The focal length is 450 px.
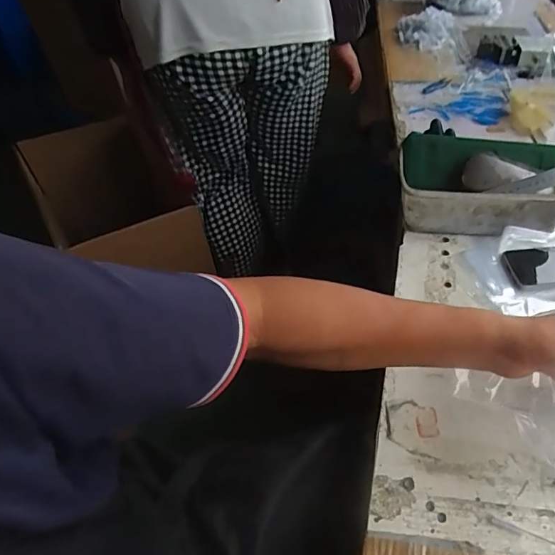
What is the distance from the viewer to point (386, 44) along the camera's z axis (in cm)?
129.1

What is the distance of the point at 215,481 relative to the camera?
0.49 m

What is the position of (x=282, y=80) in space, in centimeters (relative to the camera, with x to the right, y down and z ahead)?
(2.7, -41.8, 99.9)

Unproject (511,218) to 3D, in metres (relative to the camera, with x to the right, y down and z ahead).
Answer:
(0.366, -0.092, 0.646)

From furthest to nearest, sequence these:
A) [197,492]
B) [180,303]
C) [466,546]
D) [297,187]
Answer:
1. [297,187]
2. [197,492]
3. [466,546]
4. [180,303]

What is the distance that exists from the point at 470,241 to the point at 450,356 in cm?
34.5

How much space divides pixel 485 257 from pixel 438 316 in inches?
12.70

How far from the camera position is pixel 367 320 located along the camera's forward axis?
1.277ft

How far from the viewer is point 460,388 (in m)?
0.49

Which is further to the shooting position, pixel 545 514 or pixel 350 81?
pixel 350 81

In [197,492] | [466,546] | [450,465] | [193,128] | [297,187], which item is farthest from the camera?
[297,187]

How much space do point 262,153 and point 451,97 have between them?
0.49 meters

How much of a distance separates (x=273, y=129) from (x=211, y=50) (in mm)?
305

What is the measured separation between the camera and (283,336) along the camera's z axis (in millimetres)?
387

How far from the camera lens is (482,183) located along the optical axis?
67.2cm

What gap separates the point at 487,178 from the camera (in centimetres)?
66.8

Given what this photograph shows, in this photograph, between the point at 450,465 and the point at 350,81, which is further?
the point at 350,81

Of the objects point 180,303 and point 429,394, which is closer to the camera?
point 180,303

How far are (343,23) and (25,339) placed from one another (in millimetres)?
1048

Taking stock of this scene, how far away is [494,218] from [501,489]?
16.09 inches

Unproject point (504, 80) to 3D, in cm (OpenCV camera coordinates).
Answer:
(57.9, -49.7, 106.4)

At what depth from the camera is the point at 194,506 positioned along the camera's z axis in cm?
46.7

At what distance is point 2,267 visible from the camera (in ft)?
0.75
